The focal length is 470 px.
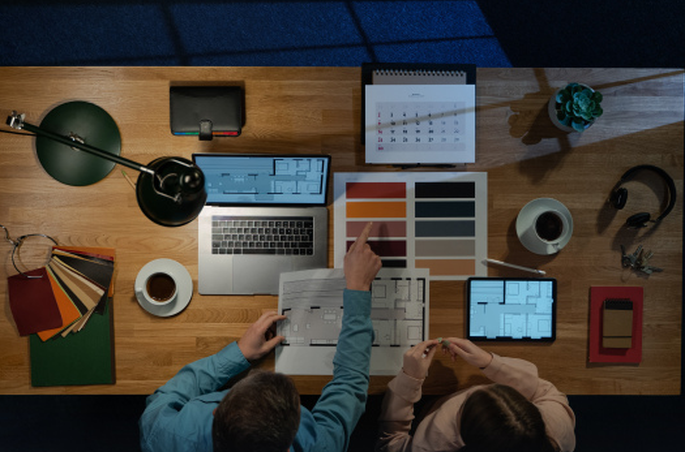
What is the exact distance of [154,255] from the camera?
1.53 meters

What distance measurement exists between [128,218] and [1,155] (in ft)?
1.49

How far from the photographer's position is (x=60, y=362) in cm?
149

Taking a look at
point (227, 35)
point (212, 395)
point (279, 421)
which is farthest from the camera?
point (227, 35)

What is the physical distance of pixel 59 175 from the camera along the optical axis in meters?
1.49

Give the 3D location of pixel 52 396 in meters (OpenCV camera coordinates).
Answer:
(-1.34, 0.79, 2.13)

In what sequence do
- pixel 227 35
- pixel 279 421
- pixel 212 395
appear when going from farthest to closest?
1. pixel 227 35
2. pixel 212 395
3. pixel 279 421

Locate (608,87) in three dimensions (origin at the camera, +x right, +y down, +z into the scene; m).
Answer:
(0.88, -0.45, 1.55)

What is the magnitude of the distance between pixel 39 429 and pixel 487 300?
6.80ft

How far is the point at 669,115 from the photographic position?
5.13 ft

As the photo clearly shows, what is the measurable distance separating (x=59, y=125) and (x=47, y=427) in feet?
4.84

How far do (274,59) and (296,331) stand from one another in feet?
4.47

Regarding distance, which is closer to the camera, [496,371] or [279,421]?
[279,421]

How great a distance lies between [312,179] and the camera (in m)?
1.52

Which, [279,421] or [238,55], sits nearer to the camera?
[279,421]

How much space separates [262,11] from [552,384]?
200cm

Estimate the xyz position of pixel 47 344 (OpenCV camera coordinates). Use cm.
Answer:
(-95, 38, 149)

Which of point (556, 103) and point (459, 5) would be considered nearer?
point (556, 103)

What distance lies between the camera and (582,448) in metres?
2.14

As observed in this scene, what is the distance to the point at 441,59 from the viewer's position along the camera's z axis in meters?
2.26

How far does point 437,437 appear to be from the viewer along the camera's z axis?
1389mm

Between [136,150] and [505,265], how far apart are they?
1259 mm

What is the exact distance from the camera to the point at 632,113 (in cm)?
156
